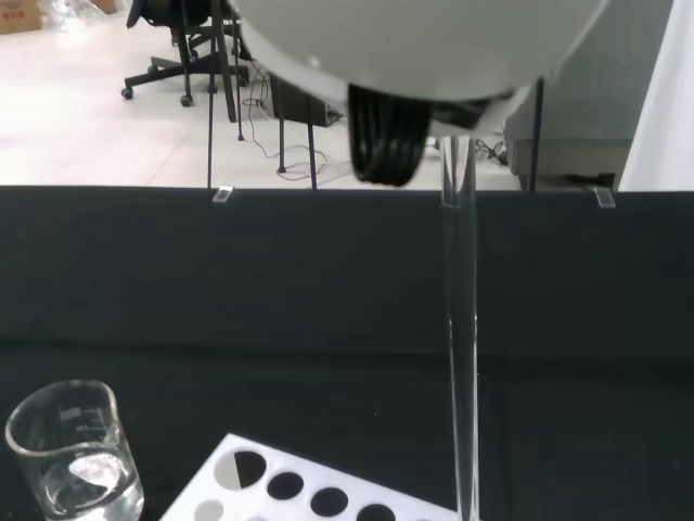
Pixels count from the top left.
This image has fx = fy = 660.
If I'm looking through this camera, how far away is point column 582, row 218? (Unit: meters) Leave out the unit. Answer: 0.80
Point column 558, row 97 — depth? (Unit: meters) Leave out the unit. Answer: 2.15
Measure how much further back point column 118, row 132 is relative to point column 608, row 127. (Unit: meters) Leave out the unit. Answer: 0.95
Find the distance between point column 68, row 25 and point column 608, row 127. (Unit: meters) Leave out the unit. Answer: 4.02
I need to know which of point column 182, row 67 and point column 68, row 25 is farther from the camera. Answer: point column 68, row 25
